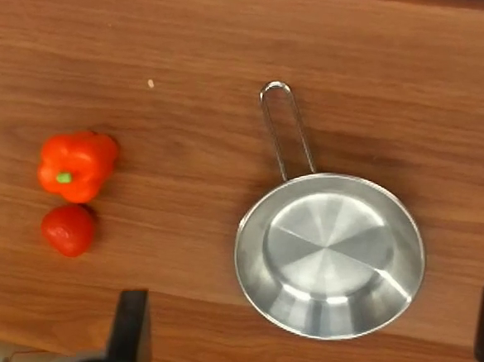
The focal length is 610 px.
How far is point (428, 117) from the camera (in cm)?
40.7
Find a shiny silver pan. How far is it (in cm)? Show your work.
Position in the image: (328, 257)
Edge pixels: (241, 289), (356, 177)
Size in the image = √((356 − 241)² + (289 − 177)²) = 161 px
True size ≈ 12.0 cm
Distance from the camera = focal length × true size ÷ size in the image = 610 × 12.0 ÷ 161 = 45.5 cm
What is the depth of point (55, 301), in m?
0.542
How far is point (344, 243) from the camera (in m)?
0.451
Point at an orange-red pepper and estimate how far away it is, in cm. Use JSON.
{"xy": [76, 164], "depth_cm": 40.8}
